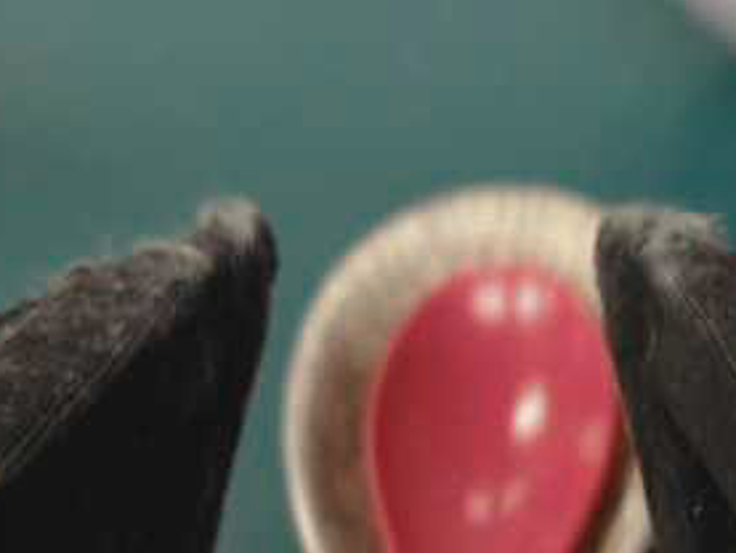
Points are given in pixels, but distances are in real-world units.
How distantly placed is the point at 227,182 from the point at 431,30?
0.188 ft

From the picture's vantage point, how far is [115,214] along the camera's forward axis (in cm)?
34.7

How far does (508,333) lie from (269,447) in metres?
0.049

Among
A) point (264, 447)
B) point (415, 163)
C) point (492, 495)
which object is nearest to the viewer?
point (492, 495)

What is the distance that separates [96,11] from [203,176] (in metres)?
0.061

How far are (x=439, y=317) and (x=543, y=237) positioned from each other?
0.86 inches

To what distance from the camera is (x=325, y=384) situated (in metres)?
0.280

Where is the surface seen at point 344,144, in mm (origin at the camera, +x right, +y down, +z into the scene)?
(-5, -27, 350)

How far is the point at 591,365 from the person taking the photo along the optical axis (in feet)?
0.904

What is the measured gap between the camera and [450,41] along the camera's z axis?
365 millimetres

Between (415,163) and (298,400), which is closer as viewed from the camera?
(298,400)

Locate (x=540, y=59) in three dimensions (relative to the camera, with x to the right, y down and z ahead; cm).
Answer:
(3.6, -4.5, 35.7)

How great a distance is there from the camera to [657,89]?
1.138 ft

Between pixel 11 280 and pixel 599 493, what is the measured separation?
0.133 m

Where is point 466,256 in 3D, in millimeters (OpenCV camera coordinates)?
(17, -3, 290)

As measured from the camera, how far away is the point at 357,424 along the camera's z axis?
0.284m

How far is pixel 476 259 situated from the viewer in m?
0.290

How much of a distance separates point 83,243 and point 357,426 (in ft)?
0.281

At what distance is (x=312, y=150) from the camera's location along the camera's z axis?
1.150 feet

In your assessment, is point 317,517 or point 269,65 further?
point 269,65

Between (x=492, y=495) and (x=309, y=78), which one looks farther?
(x=309, y=78)

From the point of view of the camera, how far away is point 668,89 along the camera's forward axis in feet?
1.137

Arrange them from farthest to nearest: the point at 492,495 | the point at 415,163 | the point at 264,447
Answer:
the point at 415,163 → the point at 264,447 → the point at 492,495
